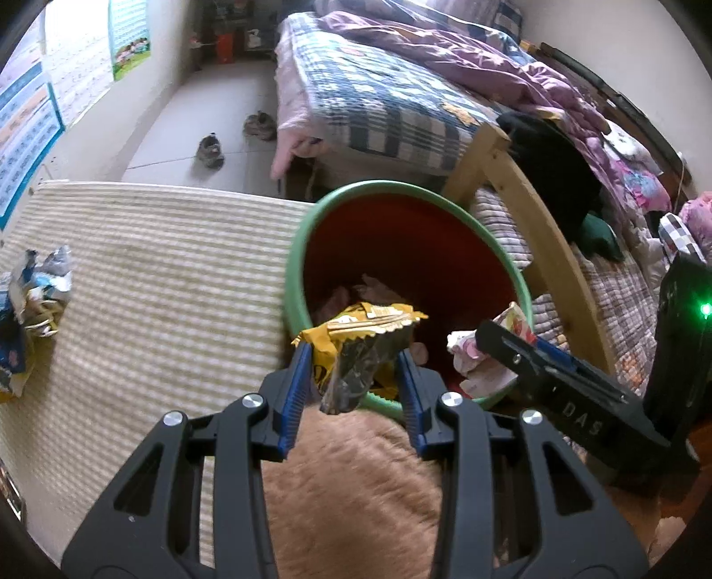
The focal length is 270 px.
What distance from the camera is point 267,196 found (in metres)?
0.872

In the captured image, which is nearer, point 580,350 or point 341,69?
point 580,350

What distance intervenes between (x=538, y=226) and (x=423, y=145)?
23.2 centimetres

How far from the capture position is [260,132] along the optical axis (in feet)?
3.279

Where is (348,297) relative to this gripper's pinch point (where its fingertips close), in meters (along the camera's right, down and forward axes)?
(-0.008, -0.010, 0.263)

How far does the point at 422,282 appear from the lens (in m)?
0.396

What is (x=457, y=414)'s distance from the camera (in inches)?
2.65

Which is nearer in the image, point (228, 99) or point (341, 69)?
point (341, 69)

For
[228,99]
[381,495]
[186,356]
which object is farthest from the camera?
[228,99]

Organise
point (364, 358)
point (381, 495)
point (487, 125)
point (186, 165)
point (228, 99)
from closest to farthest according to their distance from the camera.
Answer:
point (364, 358) < point (381, 495) < point (487, 125) < point (186, 165) < point (228, 99)

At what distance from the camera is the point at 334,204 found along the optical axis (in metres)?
0.256

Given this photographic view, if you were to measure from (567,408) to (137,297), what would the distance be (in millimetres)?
319

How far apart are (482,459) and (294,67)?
2.260 ft

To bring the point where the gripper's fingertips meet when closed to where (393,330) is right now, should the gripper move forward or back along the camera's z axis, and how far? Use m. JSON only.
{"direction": "back", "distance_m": 0.027}

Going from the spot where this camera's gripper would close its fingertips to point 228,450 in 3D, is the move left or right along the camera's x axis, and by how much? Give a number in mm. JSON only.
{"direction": "left", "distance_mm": 31}

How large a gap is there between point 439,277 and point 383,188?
0.157m

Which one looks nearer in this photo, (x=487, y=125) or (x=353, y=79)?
(x=487, y=125)

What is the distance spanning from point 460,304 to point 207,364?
31.3 centimetres

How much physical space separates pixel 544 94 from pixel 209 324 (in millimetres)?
1293

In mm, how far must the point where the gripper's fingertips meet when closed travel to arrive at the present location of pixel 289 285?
100

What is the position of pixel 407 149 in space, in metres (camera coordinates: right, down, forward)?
(0.084, -0.208, 0.397)

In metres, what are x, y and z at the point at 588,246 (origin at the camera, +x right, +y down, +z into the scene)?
(0.585, -0.084, 0.494)

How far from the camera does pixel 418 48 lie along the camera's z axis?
665 mm

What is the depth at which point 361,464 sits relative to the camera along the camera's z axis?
0.136 meters

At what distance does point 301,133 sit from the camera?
33.8 cm

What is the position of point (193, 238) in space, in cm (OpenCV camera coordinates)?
(-16.2, -4.2, 24.0)

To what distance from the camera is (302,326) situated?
0.646 feet
